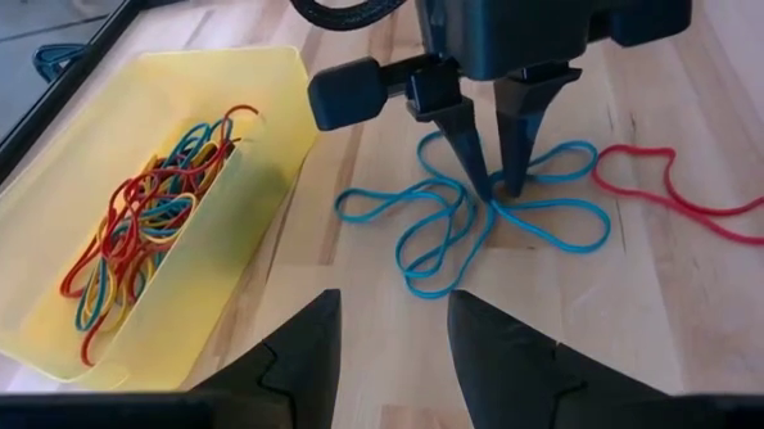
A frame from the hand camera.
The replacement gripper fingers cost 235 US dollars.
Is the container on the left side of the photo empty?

No, it is not.

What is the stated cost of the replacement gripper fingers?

235 US dollars

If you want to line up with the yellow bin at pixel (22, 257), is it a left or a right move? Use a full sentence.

Compared with the jaws, the yellow bin at pixel (22, 257) is off to the left.

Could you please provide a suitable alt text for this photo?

A black gripper reaches down to blue loops on a wooden surface, beside a yellow bin of colourful bands.

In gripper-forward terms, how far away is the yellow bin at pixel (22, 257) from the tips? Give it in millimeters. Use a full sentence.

The remaining forward travel before the fingers are even with the yellow bin at pixel (22, 257) is 192 millimetres.

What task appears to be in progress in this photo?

A robotic gripper appears to be picking up blue rubber bands from a wooden surface.

